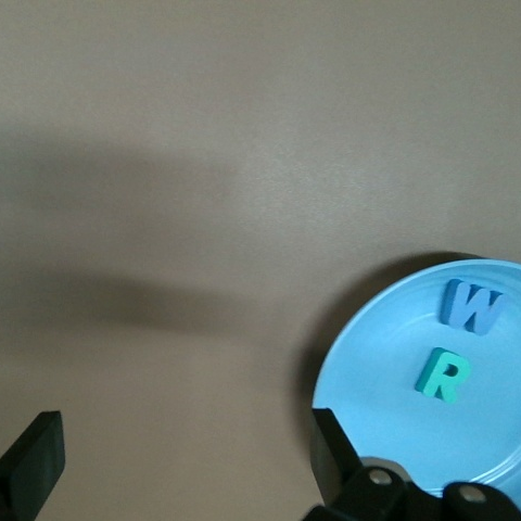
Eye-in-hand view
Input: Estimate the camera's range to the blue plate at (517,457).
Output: Approximately 29.4 cm
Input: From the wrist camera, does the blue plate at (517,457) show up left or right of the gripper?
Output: Right
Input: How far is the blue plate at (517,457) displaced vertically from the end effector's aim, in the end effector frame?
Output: Down 9.3 cm
